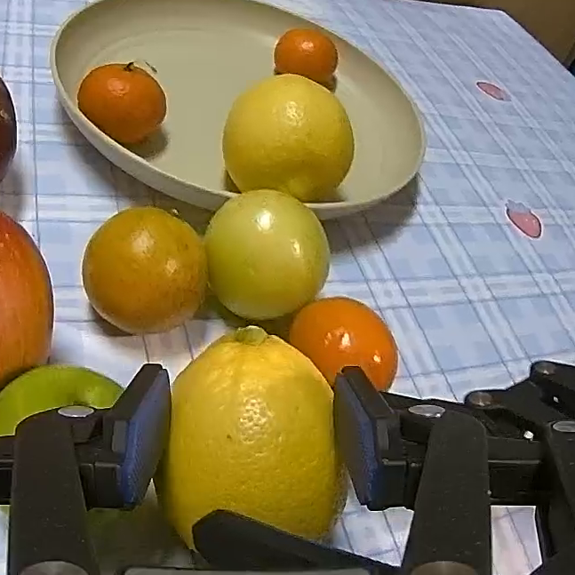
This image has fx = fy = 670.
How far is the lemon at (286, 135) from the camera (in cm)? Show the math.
Actual size ≈ 5.5 cm
Opposite edges: (224, 125), (353, 146)
Apparent size = √((353 - 224)² + (146 - 125)²) = 131 px
Distance = focal length × actual size / apparent size = 670 × 5.5 / 131 = 28.1 cm
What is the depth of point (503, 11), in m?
0.680
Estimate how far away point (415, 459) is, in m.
0.103
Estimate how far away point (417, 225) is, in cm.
33.5
